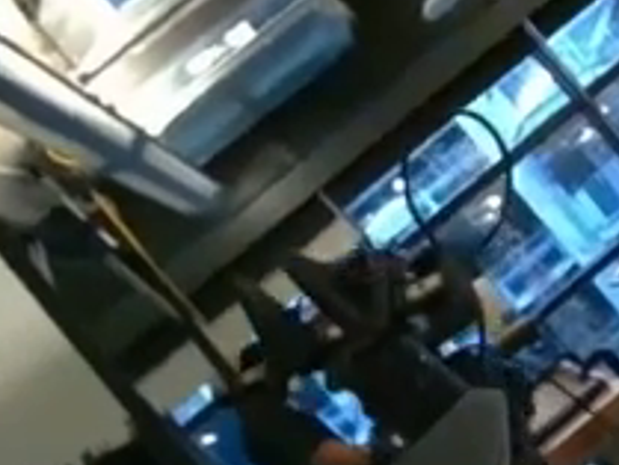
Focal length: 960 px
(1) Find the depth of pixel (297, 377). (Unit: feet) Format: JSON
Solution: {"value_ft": 2.1}
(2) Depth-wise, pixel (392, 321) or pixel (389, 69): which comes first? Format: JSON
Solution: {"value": "pixel (392, 321)"}
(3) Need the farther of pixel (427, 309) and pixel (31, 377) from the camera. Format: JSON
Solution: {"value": "pixel (31, 377)"}
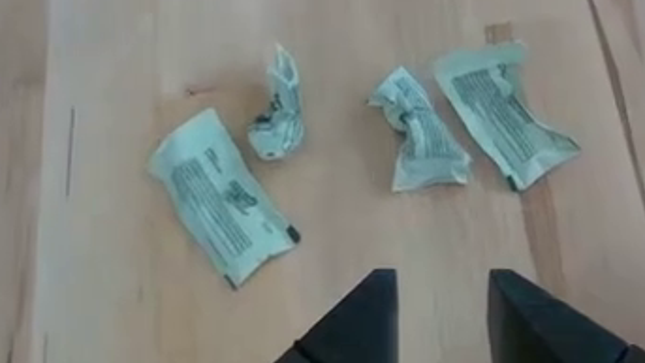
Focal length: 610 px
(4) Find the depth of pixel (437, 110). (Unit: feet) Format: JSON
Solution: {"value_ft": 0.7}
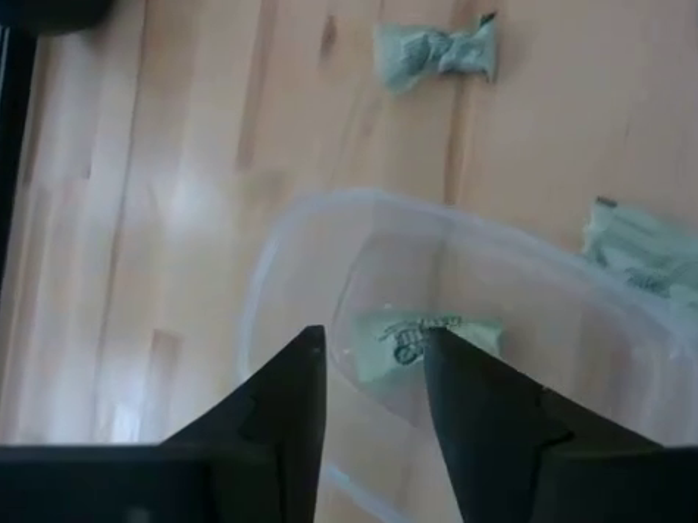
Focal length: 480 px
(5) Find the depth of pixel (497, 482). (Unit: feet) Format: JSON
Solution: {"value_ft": 0.2}
